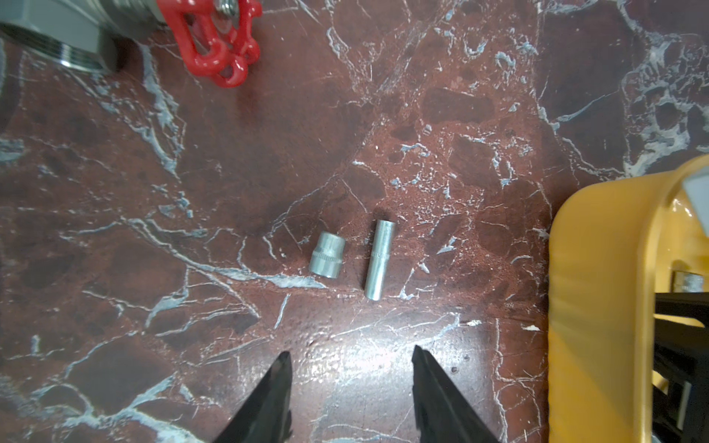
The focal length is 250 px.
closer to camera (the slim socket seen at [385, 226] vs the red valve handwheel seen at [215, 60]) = the red valve handwheel
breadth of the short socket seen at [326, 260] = 0.017 m
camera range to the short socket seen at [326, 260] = 0.141 m
